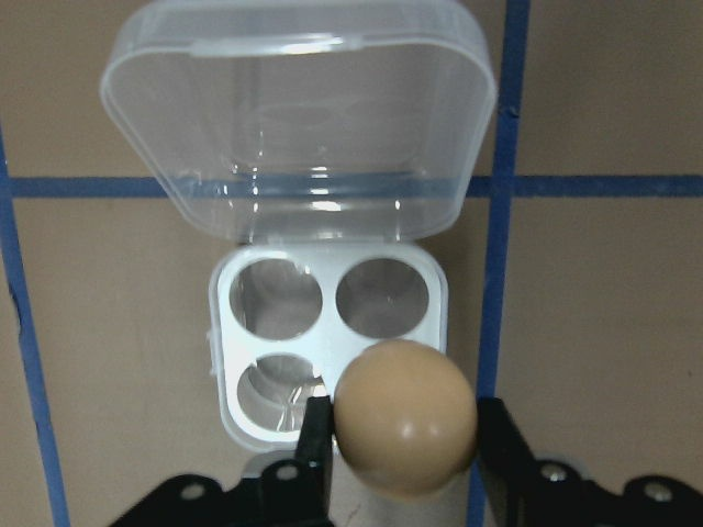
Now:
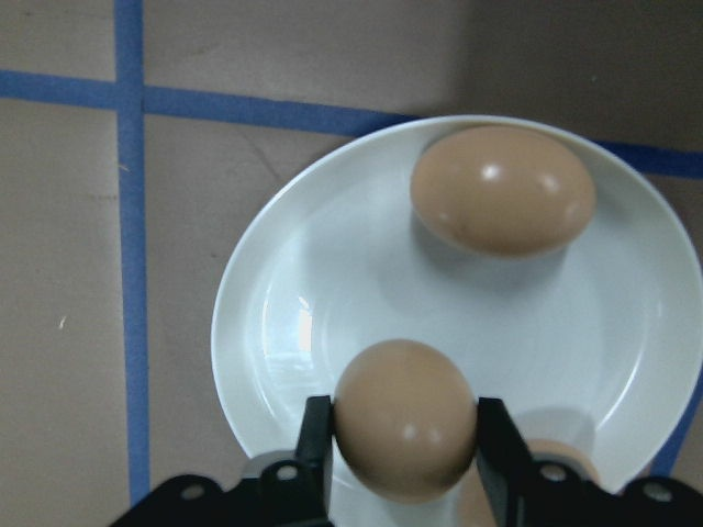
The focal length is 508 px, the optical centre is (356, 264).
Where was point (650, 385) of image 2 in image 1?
out of view
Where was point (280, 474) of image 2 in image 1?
on the gripper
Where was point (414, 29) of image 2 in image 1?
out of view
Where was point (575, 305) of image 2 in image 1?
out of view
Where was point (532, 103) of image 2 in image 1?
out of view
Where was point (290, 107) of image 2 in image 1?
out of view
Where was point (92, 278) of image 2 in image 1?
out of view
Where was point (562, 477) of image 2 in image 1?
on the gripper
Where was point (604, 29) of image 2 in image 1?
out of view
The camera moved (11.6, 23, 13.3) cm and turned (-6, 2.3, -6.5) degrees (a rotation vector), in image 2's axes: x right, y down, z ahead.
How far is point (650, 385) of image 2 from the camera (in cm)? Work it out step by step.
Match in image 1: out of view, so can't triangulate
Estimated depth ≈ 20.4 cm
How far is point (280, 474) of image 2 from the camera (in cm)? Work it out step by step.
Match in image 1: it moves with the camera, so can't triangulate
Estimated depth ≈ 10.9 cm
